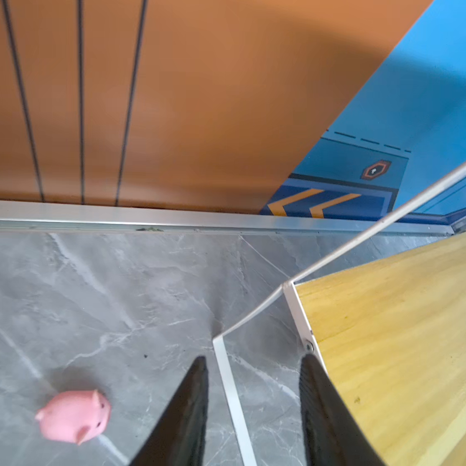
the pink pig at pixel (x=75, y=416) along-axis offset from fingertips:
0.061 meters
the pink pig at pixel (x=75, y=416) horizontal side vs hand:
left
